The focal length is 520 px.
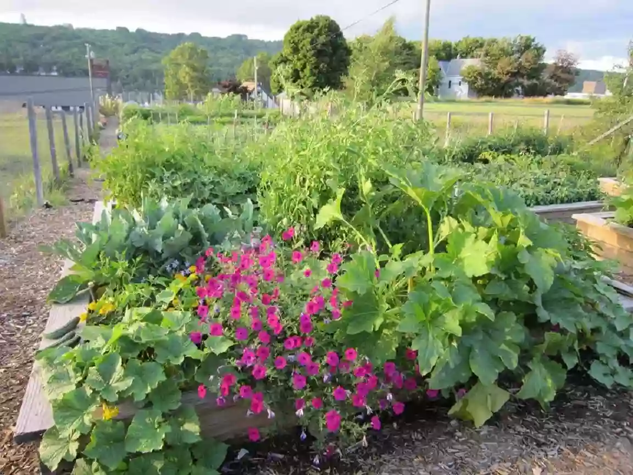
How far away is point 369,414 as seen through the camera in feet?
6.28

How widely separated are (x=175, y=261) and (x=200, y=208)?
0.85 metres

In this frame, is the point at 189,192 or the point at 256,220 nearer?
the point at 256,220

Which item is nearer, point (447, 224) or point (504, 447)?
point (504, 447)

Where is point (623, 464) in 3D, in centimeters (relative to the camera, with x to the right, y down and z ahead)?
(103, 76, 172)

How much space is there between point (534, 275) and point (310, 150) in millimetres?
1316

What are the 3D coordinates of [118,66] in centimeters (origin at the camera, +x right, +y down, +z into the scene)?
(-1557, -1341, 4056)

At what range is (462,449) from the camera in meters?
1.77

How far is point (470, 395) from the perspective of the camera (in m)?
1.84

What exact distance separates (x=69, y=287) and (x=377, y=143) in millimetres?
1671

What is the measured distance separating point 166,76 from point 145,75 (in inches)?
134

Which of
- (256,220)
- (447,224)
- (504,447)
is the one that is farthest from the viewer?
(256,220)

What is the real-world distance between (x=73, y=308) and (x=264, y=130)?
117 inches

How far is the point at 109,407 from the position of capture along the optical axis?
63.2 inches

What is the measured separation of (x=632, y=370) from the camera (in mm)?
2160

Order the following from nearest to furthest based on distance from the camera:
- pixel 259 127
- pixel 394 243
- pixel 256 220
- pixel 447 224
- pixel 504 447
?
pixel 504 447 → pixel 447 224 → pixel 394 243 → pixel 256 220 → pixel 259 127

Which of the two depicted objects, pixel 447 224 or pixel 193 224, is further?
pixel 193 224

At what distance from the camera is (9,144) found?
8.69 metres

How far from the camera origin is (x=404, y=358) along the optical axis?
6.25 feet

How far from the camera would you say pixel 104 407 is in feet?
5.24

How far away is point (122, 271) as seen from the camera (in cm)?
233

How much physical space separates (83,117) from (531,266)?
40.3 feet

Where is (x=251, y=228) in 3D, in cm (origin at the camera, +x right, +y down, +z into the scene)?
(-36, -5, 283)
